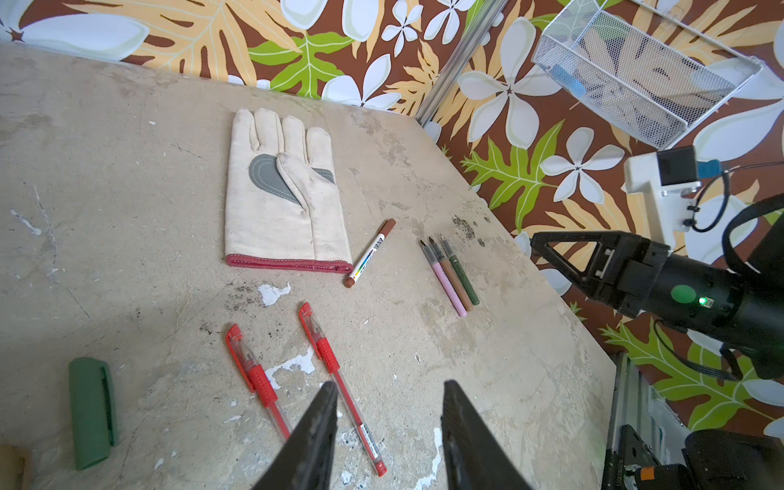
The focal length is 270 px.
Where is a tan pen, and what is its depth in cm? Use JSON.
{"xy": [445, 262], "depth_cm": 42.0}
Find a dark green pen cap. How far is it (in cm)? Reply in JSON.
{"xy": [94, 414], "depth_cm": 15.7}
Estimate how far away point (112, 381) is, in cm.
17.5
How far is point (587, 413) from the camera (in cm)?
41.1
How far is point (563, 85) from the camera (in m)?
0.490
